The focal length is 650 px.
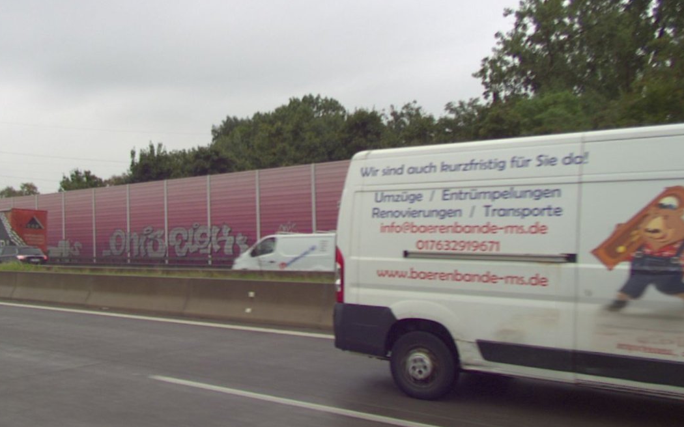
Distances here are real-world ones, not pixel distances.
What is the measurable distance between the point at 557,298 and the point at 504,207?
0.86 meters

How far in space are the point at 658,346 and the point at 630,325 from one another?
0.78 ft

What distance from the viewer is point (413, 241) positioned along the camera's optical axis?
6.58m

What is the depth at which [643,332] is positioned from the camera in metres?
5.55

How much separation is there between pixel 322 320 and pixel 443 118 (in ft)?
103

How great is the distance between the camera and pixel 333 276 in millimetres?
6995

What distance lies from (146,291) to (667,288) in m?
11.4

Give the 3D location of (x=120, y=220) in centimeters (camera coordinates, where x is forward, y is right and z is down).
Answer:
(4518, -1598, 48)

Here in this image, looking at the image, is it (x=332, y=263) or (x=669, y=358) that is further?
(x=332, y=263)

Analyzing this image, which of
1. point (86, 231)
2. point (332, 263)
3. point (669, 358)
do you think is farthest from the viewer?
point (86, 231)

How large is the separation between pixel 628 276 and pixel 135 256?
4214 cm

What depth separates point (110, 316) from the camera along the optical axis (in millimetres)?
13651

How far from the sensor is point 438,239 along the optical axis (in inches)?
255

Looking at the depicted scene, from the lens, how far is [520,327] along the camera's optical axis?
5.98m

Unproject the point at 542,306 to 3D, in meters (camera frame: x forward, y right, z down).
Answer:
(5.96, 1.68, 0.78)

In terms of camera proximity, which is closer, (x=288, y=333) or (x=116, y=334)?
(x=288, y=333)

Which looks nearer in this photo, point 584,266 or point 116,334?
point 584,266

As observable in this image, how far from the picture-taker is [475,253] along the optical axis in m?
6.25

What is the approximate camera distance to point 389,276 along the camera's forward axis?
6.66m

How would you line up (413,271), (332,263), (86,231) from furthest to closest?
(86,231) → (332,263) → (413,271)

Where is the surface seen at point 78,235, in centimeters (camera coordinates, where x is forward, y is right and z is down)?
(4780, -2036, 157)

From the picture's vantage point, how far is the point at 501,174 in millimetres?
6253

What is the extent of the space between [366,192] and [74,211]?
46335 mm
